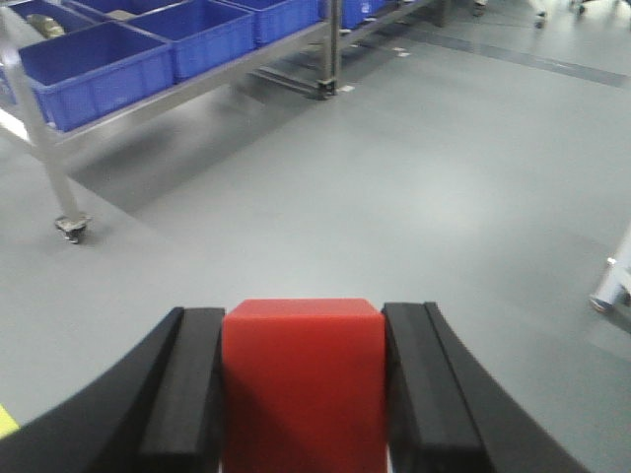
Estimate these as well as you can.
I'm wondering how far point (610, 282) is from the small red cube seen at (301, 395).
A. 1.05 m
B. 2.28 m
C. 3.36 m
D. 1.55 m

D.

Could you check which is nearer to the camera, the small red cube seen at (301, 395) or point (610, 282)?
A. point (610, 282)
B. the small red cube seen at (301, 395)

B.

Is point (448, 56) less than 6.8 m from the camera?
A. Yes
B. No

A.

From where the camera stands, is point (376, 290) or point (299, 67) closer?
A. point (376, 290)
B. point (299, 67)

A.

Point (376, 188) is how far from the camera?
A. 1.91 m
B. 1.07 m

A.

